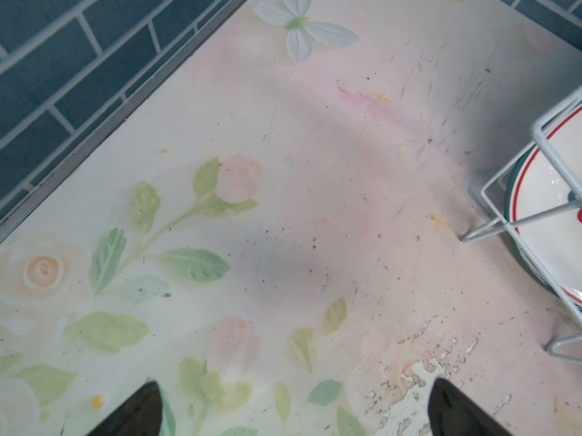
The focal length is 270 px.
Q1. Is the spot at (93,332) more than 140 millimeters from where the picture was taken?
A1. Yes

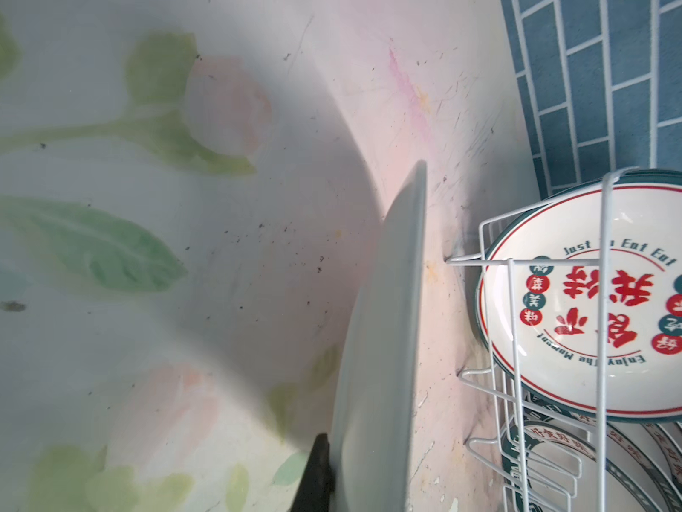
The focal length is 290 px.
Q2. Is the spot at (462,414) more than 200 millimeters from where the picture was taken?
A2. Yes

